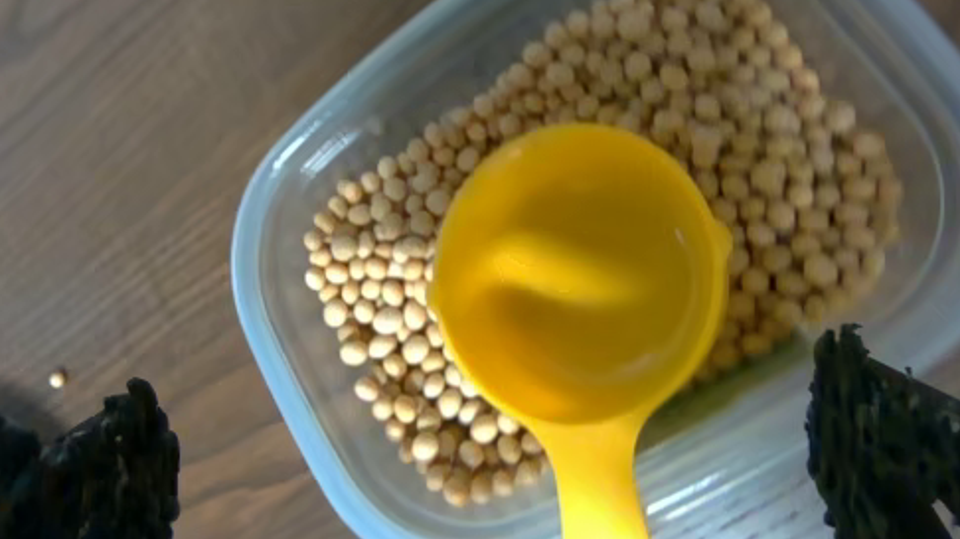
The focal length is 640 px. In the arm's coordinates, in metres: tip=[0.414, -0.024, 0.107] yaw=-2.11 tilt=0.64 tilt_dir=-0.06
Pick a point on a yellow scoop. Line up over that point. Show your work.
Yellow scoop: pixel (577, 289)
Where the gripper would land: (535, 390)
Offset right in the image ≈ 0.007 m
Offset up in the image ≈ 0.021 m
Image right, in the arm's axes = (cos(yaw), sin(yaw)) = (cos(-2.11), sin(-2.11)) = (-0.513, -0.858)
Image up, in the arm's axes = (-sin(yaw), cos(yaw)) = (0.858, -0.513)
Move = offset right * image right + offset up * image up = 0.007 * (-0.513, -0.858) + 0.021 * (0.858, -0.513) = (0.014, -0.017) m
New position = tip + move = (0.414, -0.024) + (0.014, -0.017) = (0.428, -0.041) m
Distance to move = sqrt(0.014^2 + (-0.017)^2) = 0.022 m
Lined up already (within 0.02 m)? 0.022 >= 0.02, so no
